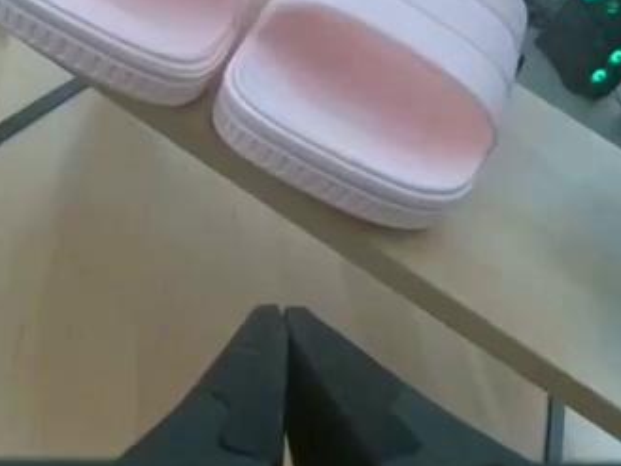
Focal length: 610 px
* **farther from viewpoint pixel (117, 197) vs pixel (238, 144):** pixel (117, 197)
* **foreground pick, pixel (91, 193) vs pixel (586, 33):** pixel (91, 193)
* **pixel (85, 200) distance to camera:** 14 in
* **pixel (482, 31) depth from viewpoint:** 8 in
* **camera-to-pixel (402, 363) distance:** 15 in
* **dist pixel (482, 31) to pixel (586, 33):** 152 in
